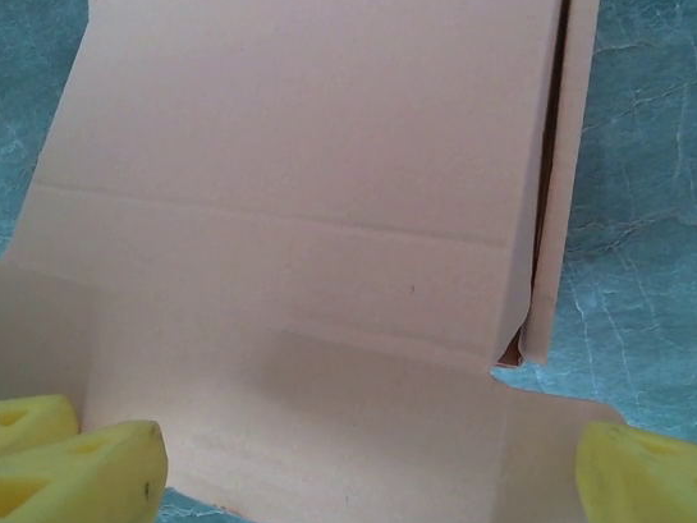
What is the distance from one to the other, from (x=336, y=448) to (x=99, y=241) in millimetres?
85

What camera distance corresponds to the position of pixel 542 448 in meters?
0.09

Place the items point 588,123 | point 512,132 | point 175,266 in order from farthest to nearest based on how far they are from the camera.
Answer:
point 588,123
point 175,266
point 512,132

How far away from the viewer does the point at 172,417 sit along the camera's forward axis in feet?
0.38

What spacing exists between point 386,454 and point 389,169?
5.8 cm

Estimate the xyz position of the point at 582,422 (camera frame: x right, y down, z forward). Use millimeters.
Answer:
(42, 29, 89)

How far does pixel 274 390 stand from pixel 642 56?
136 millimetres

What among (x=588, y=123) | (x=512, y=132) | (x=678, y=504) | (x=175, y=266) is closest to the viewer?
(x=678, y=504)

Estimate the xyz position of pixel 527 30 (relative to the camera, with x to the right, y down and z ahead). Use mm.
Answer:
(38, -49, 103)

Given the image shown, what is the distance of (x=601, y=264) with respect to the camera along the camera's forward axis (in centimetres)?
15.2

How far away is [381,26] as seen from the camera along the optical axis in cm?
11.6

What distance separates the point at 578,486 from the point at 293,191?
3.31 inches

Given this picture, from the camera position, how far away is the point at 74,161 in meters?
0.15

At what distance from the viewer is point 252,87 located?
0.13 meters

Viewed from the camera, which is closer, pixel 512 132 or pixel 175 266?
pixel 512 132

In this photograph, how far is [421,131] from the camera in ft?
0.35

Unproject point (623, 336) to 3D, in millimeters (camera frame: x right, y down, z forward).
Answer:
(86, 24, 152)

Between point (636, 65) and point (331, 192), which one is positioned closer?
point (331, 192)

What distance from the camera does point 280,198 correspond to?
0.12 meters

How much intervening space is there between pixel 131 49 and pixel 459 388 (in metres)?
0.13

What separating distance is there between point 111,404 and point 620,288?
0.479 ft

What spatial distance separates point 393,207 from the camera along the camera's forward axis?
106mm

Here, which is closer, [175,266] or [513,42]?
[513,42]
